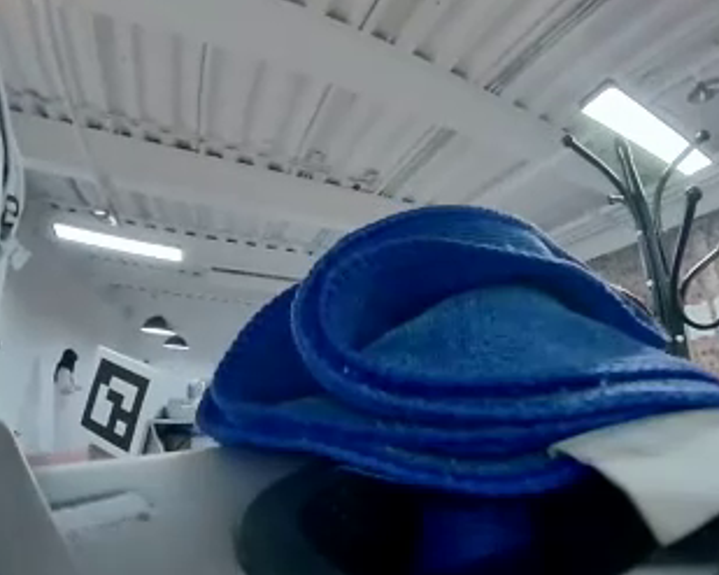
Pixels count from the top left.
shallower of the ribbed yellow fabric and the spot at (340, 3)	Can't see any ribbed yellow fabric
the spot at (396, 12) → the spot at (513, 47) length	2.1 ft
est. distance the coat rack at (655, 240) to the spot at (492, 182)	8.4 ft
